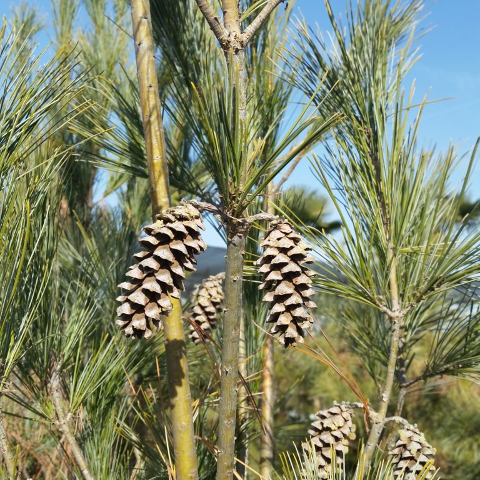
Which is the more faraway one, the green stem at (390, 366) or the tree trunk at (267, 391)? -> The tree trunk.
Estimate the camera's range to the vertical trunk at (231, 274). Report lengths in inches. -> Around 28.6 inches.
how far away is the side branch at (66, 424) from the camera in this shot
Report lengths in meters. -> Around 0.900 meters.
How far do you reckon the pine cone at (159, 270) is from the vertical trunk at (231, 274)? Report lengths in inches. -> Around 2.6 inches.
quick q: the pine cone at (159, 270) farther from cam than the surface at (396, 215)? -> No.
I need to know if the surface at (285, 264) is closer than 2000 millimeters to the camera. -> Yes.
